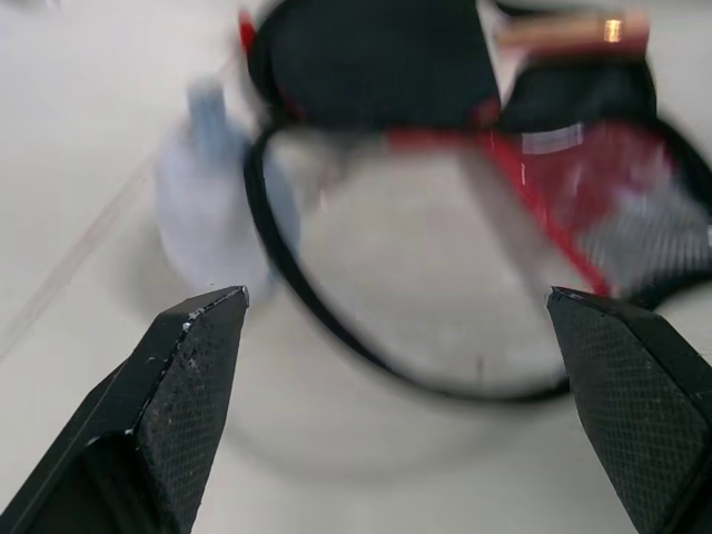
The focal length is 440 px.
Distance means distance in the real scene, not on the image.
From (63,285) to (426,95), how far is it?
0.780ft

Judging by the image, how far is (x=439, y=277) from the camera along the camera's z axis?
23.3cm

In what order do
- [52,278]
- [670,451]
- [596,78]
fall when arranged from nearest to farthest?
[670,451], [52,278], [596,78]

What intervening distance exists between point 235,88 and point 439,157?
0.14 meters

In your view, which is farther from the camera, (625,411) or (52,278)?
(52,278)

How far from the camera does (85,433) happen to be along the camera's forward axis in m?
0.06

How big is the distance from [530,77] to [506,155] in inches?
3.12

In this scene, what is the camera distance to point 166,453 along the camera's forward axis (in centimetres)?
6.2

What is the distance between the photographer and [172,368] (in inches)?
2.54

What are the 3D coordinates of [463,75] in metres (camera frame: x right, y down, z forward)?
(0.071, -0.129, 0.285)

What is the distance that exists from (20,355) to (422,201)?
0.22m

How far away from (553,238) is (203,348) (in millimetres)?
209

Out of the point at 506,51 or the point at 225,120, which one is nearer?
the point at 225,120

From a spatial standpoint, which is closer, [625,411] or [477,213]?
[625,411]

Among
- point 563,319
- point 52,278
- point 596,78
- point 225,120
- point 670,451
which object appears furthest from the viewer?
point 596,78

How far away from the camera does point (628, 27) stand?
28.6 centimetres

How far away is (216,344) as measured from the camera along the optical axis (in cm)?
8.0

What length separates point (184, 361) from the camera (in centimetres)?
6.8

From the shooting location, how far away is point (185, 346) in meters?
0.07

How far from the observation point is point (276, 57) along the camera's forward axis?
29.0cm

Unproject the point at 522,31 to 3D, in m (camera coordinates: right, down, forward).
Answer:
(0.116, -0.166, 0.297)

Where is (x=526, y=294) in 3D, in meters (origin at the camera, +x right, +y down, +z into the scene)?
(0.091, 0.012, 0.230)

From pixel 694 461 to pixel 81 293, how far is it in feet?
0.83
